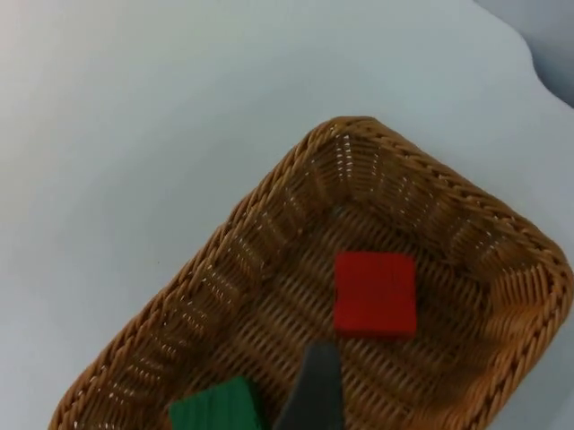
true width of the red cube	0.046 m
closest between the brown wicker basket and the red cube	the red cube
